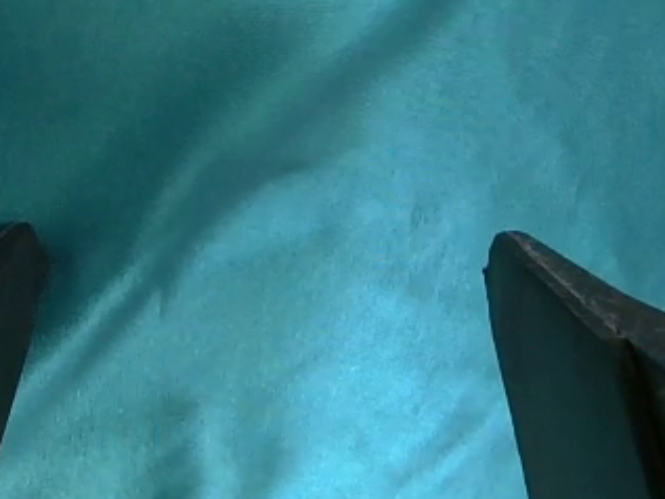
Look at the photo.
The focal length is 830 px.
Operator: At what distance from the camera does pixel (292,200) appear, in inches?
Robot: 7
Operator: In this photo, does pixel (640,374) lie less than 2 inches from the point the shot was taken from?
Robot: No.
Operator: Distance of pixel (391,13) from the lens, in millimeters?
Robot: 158
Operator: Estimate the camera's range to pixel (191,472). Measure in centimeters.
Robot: 20
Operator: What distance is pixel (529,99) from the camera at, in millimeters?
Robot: 185
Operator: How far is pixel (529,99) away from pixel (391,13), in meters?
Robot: 0.04
